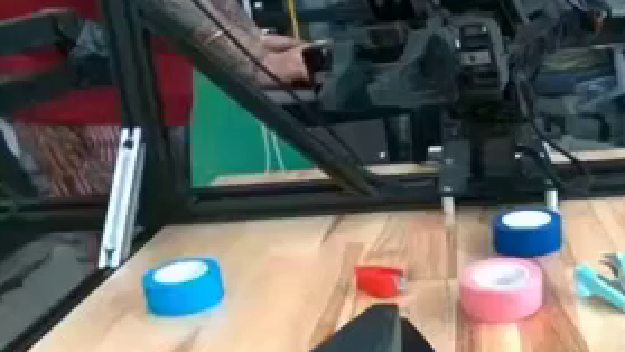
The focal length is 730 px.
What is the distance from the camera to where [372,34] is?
2.018 ft

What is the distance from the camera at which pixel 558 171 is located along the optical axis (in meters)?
0.769

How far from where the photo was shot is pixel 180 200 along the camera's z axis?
32.14 inches

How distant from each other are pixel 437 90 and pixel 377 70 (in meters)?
0.060

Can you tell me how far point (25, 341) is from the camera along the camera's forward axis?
59.5 cm

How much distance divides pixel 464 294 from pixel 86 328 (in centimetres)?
29.6

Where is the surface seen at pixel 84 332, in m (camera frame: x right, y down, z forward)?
(-0.170, 0.121, 0.593)

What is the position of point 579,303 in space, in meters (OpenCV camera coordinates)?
(0.197, 0.094, 0.508)

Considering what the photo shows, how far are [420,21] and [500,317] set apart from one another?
251 mm

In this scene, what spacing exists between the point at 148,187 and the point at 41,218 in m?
0.152

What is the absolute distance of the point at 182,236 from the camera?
0.785m

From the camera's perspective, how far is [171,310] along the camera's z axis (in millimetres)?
596

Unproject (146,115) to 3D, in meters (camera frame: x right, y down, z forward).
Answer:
(-0.158, -0.059, 0.767)

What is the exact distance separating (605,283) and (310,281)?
247 mm

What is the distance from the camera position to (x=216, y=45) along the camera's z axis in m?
0.791

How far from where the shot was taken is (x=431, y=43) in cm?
55.5

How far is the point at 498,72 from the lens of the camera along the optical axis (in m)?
0.553

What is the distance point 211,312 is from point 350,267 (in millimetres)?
124
